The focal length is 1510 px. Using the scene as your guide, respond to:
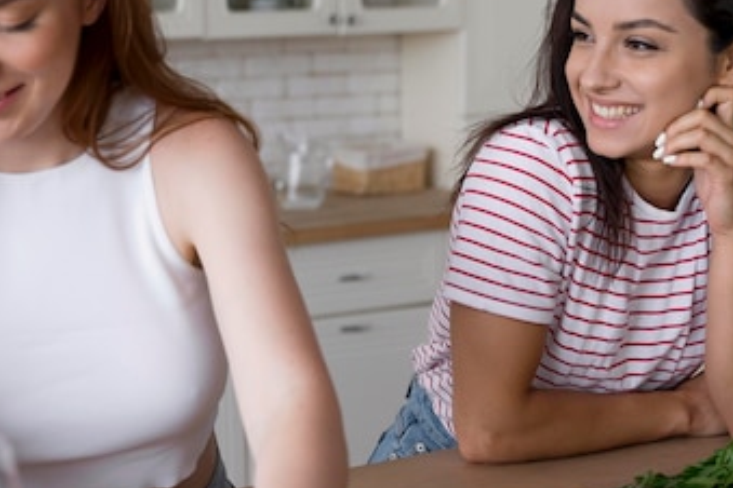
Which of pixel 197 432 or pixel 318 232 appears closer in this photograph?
pixel 197 432

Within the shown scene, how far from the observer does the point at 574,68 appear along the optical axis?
84.0 inches

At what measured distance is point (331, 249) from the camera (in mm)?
4021

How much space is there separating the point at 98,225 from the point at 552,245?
64 cm

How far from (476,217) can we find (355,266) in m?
1.98

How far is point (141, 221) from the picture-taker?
180 cm

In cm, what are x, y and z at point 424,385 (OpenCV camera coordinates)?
(9, 22, 233)

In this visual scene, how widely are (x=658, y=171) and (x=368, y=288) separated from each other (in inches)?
76.7

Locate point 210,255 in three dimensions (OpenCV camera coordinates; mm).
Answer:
(-172, 13, 1665)

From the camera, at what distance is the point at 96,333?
180 cm

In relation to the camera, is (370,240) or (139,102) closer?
(139,102)

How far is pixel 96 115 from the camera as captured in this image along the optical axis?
181 cm

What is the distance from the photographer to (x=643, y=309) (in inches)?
86.3

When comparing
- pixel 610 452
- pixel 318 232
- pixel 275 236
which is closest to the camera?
pixel 275 236

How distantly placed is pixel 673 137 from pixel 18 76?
94 centimetres

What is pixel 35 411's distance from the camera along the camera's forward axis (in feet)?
5.90

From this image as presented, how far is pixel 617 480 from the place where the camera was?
1883 mm

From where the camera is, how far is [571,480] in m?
1.89

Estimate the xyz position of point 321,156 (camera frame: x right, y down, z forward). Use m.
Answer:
(-0.13, -0.25, 4.38)

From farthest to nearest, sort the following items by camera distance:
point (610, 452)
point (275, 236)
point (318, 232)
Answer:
point (318, 232), point (610, 452), point (275, 236)

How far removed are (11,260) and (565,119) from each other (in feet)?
2.77

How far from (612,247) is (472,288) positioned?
231 millimetres

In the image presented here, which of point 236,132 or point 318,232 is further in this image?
point 318,232
